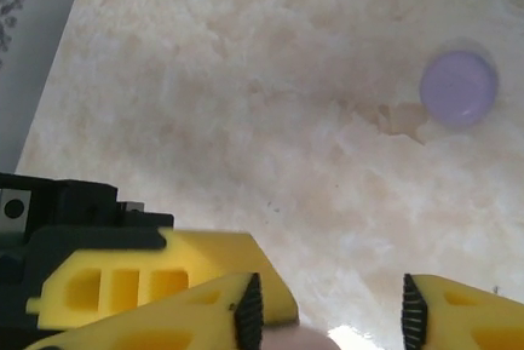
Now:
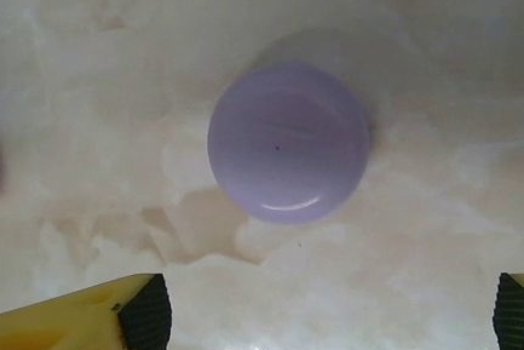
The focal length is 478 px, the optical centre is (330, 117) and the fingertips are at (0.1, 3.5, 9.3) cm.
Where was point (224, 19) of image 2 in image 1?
[448, 28]
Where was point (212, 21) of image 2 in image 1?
[442, 27]
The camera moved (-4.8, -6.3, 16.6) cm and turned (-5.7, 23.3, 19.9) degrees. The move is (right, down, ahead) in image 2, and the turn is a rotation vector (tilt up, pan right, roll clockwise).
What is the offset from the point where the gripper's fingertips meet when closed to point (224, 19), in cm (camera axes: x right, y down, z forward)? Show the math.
In image 1: (448, 28)
Lens distortion: small
Corrected for the turn = (448, 28) rotated by (5.7, -23.3, -19.9) degrees = (208, -23)
Shift in y = -23 - 19 = -42 px
Pixels from centre = -23 - 117 = -140 px
Depth = (focal length * move down - pixels from centre * move ahead) / shift = (478 * (-6.3) - (-140) * 16.6) / (-42) = (-3011.4 - (-2324)) / (-42) = -687.4 / (-42) = 16.4 cm
Right of the camera = (x - centre x) * depth / focal length = (224 - 330) * 16.4 / 478 = -3.6 cm
Down from the camera = (y - centre y) * depth / focal length = (19 - 117) * 16.4 / 478 = -3.4 cm
From the fingertips = (right, down, depth) - fingertips = (-3.6, -3.4, 16.4) - (0.1, 3.5, 9.3) = (-3.7, -6.9, 7.1) cm
Between the fingers? no
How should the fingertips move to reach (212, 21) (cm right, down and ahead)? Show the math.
In image 1: (442, 27)
Lens distortion: small
Corrected for the turn = (442, 27) rotated by (5.7, -23.3, -19.9) degrees = (202, -23)
Shift in y = -23 - 21 = -44 px
Pixels from centre = -23 - 117 = -140 px
Depth = (focal length * move down - pixels from centre * move ahead) / shift = (478 * (-6.3) - (-140) * 16.6) / (-44) = (-3011.4 - (-2324)) / (-44) = -687.4 / (-44) = 15.6 cm
Right of the camera = (x - centre x) * depth / focal length = (212 - 330) * 15.6 / 478 = -3.9 cm
Down from the camera = (y - centre y) * depth / focal length = (21 - 117) * 15.6 / 478 = -3.1 cm
From the fingertips = (right, down, depth) - fingertips = (-3.9, -3.1, 15.6) - (0.1, 3.5, 9.3) = (-4.0, -6.6, 6.3) cm
Between the fingers? no
